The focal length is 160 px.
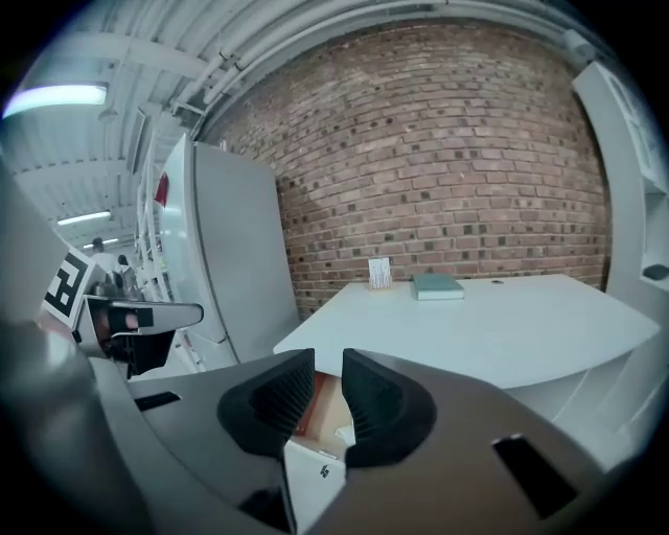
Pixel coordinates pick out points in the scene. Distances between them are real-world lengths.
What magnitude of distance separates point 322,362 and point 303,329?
153mm

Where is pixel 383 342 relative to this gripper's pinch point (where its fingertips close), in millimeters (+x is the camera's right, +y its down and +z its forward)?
(131, 123, 249)

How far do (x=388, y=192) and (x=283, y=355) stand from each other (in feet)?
2.578

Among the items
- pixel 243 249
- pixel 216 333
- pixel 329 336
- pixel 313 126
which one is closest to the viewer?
pixel 329 336

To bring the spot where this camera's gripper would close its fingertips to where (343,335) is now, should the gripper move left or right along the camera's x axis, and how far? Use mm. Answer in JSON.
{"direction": "right", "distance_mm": 37}

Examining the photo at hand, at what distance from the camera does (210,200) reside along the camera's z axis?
50.3 centimetres

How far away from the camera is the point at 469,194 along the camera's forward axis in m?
0.536

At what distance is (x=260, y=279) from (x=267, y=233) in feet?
0.802

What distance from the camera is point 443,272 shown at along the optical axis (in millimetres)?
661

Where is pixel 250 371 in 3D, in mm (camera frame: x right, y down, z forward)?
(-41, 51, 66)

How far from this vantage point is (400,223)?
69.6cm

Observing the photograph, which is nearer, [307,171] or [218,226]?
[218,226]

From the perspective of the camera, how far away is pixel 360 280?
846mm

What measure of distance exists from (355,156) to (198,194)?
2.387 ft

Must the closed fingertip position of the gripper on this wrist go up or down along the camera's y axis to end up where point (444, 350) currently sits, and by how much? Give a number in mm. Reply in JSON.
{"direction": "down", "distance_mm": 122}

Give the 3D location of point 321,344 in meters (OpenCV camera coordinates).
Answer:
(-0.028, 0.192, 0.385)

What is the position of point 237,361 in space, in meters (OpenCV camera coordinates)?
(-0.403, 0.391, 0.564)

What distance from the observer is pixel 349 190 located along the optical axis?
2.478 ft

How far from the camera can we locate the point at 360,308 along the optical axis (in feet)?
1.795

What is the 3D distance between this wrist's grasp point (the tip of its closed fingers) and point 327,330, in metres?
0.358

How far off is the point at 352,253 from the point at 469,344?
647mm

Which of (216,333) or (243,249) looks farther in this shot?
(243,249)

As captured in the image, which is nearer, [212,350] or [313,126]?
[212,350]

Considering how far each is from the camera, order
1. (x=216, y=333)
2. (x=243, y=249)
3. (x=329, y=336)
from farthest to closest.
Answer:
(x=243, y=249), (x=216, y=333), (x=329, y=336)

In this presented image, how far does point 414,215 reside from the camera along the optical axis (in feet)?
2.178

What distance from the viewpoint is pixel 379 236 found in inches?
29.60

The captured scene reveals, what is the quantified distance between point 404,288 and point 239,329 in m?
0.732
